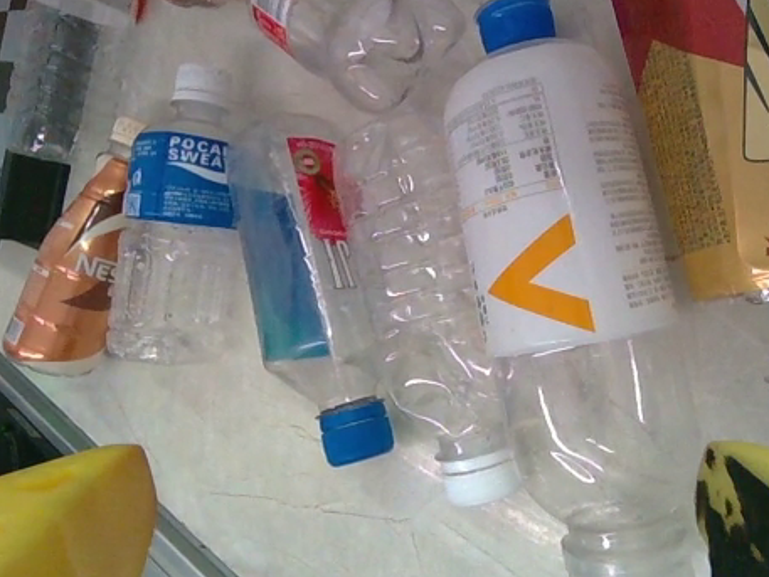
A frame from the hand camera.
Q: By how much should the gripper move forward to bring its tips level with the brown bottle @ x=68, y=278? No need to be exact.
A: 27 cm
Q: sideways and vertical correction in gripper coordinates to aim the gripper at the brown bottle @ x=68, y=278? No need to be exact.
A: left 21 cm, down 13 cm
